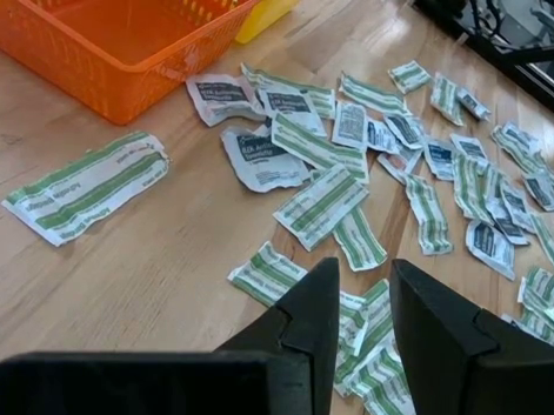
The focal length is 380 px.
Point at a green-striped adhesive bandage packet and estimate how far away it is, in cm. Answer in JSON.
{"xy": [72, 199], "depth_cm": 19.7}
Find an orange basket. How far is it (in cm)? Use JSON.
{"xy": [124, 35], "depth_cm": 27.7}
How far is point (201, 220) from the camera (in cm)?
22.6
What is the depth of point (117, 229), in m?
0.199
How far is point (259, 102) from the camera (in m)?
0.307
